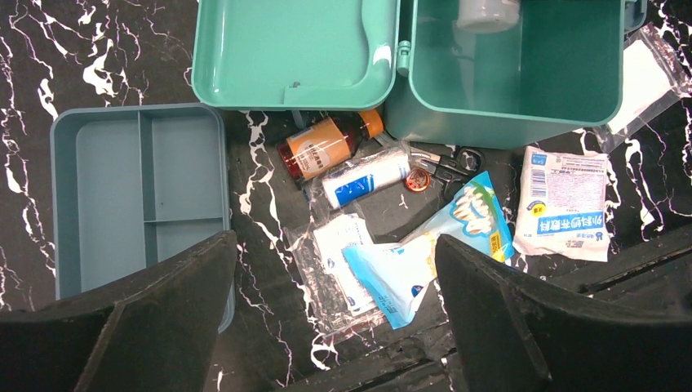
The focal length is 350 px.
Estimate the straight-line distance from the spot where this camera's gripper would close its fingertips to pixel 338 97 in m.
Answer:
0.148

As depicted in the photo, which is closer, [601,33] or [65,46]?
[601,33]

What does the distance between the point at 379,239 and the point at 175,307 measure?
0.913ft

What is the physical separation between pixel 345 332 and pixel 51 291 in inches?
11.40

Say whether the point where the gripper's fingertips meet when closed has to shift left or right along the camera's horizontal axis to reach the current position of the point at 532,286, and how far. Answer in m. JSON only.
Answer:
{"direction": "right", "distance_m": 0.051}

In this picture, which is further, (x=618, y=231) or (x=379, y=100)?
(x=618, y=231)

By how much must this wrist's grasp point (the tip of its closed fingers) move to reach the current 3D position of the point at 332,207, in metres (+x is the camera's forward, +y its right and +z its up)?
(0.209, -0.005, 0.009)

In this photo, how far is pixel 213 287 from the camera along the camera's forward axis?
0.124 meters

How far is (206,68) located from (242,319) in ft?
0.769

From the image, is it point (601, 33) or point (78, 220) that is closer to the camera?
point (601, 33)

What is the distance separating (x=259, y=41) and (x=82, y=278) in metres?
0.280

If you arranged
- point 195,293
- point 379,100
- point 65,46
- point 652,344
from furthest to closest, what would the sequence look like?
point 65,46
point 379,100
point 195,293
point 652,344

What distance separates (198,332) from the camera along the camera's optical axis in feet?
0.367

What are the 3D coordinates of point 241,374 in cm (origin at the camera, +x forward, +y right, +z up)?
(34.6, -9.7, -17.3)

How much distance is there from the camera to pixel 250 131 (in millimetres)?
357

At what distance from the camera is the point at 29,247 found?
339 mm

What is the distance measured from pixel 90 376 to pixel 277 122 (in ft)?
1.035

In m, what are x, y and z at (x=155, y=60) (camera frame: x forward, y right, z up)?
(0.354, -0.187, 0.141)

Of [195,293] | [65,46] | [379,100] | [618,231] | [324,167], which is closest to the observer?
[195,293]

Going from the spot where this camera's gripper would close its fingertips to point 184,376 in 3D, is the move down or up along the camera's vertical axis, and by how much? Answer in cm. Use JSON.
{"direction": "down", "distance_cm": 3.4}

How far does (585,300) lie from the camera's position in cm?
8.2

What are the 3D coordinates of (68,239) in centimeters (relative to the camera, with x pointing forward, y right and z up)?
(32.6, -25.3, -3.8)

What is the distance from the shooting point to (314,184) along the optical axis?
0.358 metres

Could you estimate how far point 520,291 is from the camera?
0.084 meters

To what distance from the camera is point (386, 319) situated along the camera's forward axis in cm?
35.7

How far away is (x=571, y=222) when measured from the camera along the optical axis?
356mm

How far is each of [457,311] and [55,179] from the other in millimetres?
361
